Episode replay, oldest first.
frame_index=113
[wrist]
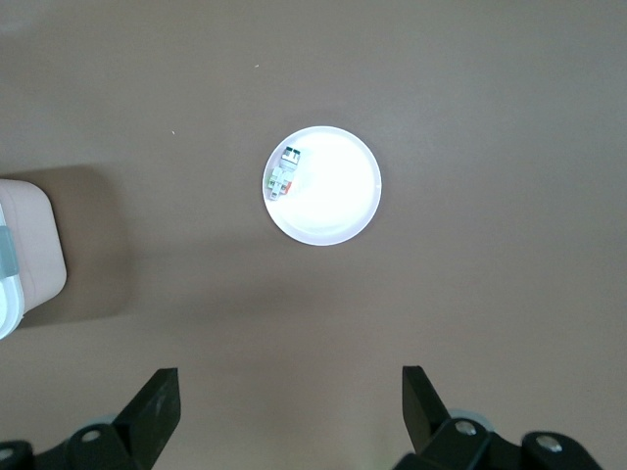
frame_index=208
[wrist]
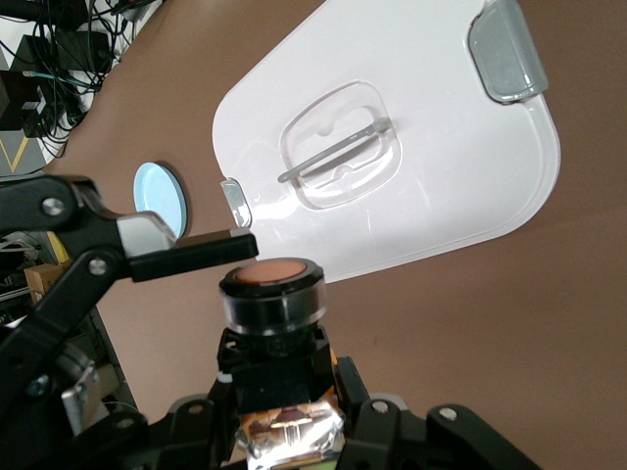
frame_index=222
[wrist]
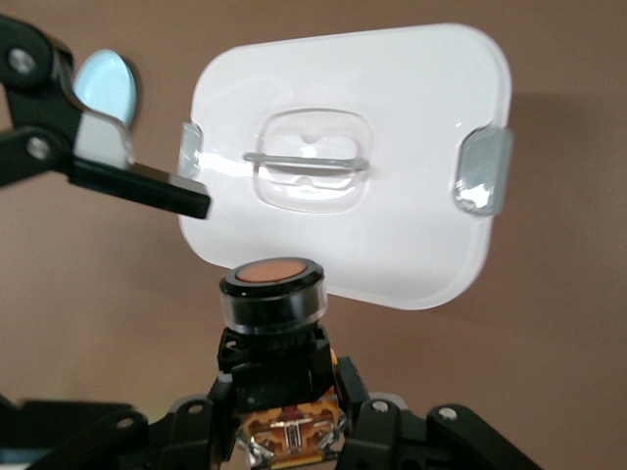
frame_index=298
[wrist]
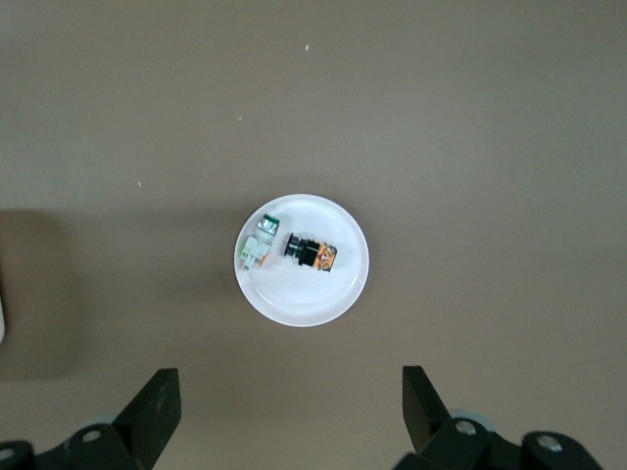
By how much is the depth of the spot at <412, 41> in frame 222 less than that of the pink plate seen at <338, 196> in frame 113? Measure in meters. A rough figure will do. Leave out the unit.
0.29
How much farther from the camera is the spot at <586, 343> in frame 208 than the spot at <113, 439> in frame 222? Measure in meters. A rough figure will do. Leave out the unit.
0.30
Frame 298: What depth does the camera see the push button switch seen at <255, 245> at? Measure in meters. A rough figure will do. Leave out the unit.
0.50
